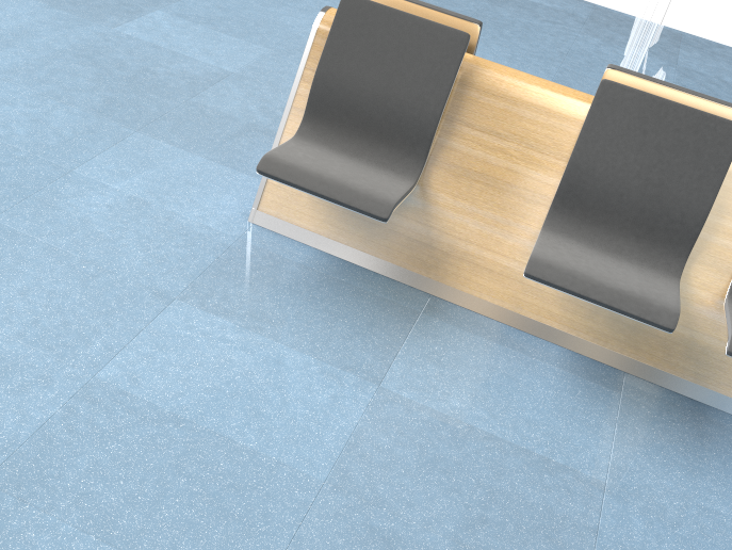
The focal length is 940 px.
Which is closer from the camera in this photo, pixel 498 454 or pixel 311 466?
pixel 311 466

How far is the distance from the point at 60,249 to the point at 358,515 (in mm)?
1422

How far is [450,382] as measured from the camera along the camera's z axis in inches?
123

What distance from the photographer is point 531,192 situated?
342cm

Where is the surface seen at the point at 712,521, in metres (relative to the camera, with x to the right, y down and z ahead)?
(1.02, 0.73, 2.88)

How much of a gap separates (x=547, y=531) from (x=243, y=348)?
3.49 ft

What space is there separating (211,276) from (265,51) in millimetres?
2346

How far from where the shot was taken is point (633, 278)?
318cm

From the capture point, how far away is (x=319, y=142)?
3.50 m

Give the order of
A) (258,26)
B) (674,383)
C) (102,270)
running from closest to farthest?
1. (102,270)
2. (674,383)
3. (258,26)

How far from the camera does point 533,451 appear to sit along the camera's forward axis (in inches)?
116

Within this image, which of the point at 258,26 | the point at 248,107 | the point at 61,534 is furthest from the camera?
the point at 258,26

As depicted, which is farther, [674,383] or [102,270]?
[674,383]

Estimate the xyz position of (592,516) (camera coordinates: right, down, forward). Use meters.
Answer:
(0.65, 0.69, 2.76)

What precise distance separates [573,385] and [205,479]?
139 centimetres

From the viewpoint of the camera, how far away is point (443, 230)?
11.5 feet

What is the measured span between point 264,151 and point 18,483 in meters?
2.21

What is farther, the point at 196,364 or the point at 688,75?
the point at 688,75

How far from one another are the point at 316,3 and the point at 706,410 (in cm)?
397

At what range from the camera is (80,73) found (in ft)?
14.5

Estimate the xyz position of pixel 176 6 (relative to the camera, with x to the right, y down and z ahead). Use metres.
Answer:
(-1.13, -1.60, 5.54)

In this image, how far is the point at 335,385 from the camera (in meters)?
2.96

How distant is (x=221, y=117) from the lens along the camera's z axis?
4.39 metres
